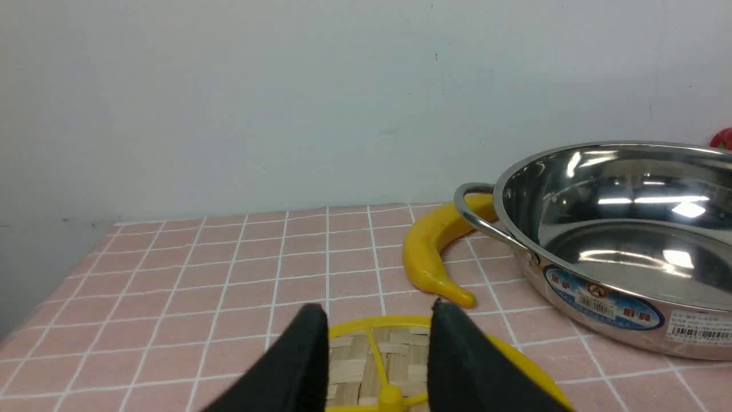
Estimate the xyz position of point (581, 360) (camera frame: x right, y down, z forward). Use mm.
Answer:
(151, 105, 368)

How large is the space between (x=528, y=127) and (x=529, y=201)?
0.345ft

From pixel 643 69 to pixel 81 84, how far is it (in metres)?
0.557

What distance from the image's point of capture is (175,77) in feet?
1.665

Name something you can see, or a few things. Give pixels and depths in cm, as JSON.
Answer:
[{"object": "lid", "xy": [371, 355], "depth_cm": 36.3}]

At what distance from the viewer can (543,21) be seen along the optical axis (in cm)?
49.4

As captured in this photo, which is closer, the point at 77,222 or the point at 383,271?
the point at 383,271

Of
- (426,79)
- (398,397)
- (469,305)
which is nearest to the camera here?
(398,397)

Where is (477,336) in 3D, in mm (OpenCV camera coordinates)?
(21, 24, 98)

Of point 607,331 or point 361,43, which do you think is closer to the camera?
point 607,331

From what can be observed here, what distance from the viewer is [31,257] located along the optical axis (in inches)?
23.60

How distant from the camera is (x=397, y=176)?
0.570 m

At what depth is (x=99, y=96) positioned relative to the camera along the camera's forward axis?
1.686 feet

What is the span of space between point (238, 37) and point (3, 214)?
336mm

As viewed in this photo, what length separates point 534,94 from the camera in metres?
0.529

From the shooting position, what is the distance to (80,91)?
511mm

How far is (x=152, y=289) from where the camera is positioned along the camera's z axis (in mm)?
468

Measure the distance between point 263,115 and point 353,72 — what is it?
0.333 ft
